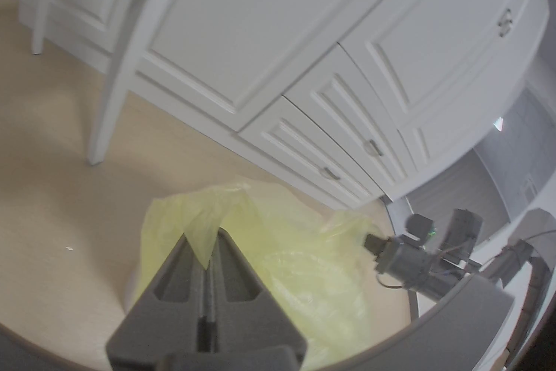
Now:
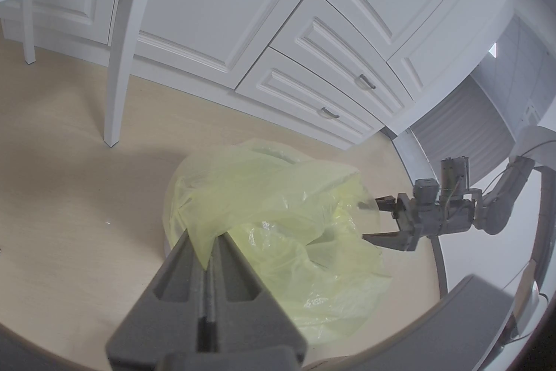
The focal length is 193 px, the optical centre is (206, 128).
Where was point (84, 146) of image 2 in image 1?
[63, 157]
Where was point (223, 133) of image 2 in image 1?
[216, 176]
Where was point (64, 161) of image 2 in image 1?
[39, 167]
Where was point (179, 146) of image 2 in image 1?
[165, 181]
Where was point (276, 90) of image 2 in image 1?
[281, 141]
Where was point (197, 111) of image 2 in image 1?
[194, 146]
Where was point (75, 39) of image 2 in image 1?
[87, 42]
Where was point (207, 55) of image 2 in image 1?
[216, 91]
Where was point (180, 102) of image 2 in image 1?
[178, 133]
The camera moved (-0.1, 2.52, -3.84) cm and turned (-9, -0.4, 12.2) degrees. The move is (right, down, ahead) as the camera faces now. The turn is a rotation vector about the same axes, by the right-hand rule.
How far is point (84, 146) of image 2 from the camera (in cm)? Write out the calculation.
In image 1: (63, 157)
Lens distortion: too large to triangulate
Depth by eye ~ 38.3 cm
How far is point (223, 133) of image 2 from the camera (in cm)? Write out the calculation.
In image 1: (216, 176)
Lens distortion: small
Corrected for the turn = (216, 176) rotated by (9, 0.4, -12.2) degrees = (224, 142)
Parallax in y = 142 - 133 = 9 px, too small to triangulate
Depth by eye ~ 60.1 cm
